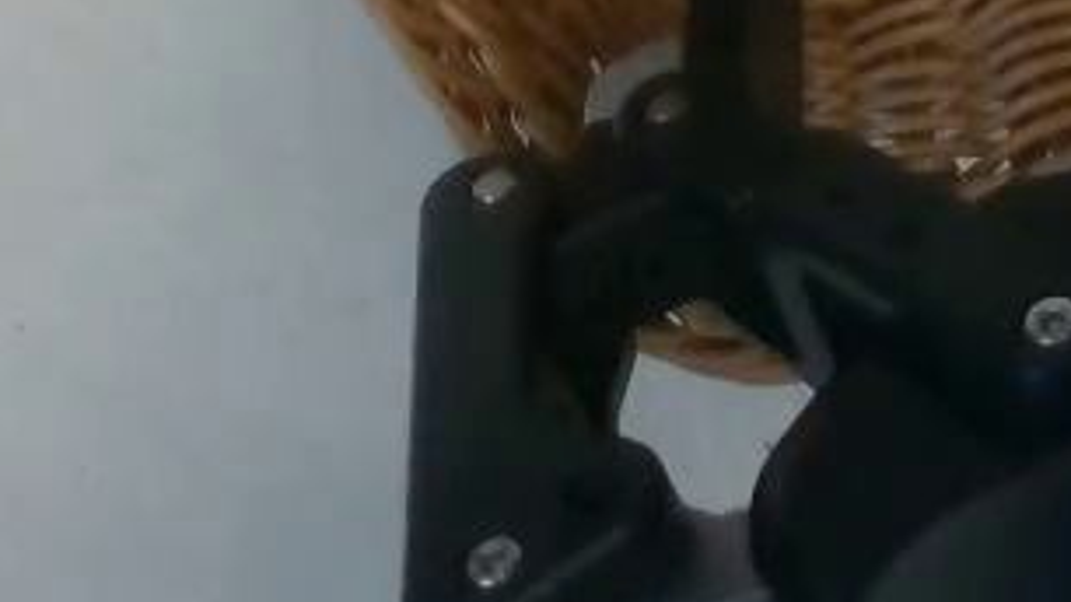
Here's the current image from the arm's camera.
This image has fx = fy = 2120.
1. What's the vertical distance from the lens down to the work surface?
Approx. 31.1 cm
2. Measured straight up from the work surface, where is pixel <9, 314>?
Approx. 0.0 cm
